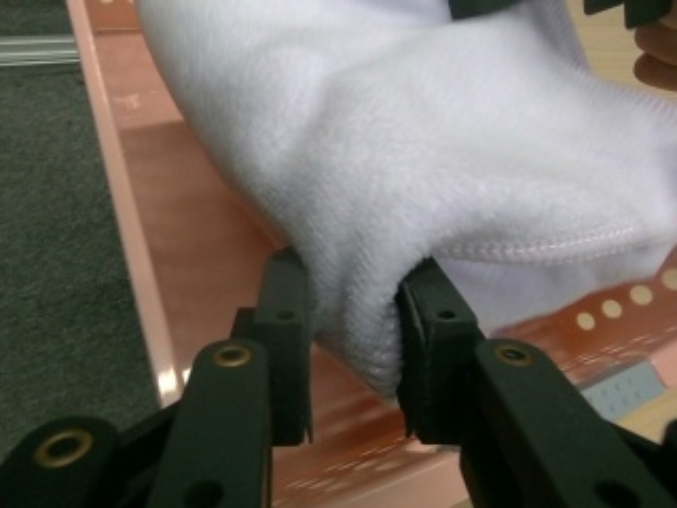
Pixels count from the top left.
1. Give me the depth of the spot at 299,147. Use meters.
0.100 meters
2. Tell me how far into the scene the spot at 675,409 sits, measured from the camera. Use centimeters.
26.4 centimeters
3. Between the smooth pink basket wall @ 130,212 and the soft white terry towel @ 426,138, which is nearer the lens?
The soft white terry towel
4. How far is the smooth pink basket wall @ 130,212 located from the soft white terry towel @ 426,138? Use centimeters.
8.4 centimeters
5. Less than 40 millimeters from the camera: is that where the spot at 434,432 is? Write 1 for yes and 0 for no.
0
